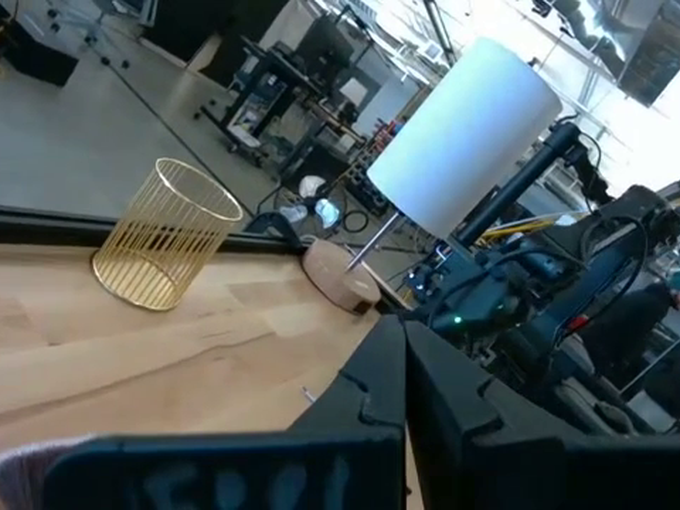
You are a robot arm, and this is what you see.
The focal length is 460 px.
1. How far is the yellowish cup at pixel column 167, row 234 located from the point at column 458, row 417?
34.1 cm.
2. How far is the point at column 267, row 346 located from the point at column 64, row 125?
209.9 cm.
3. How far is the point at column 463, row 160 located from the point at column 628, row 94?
355.0 cm.
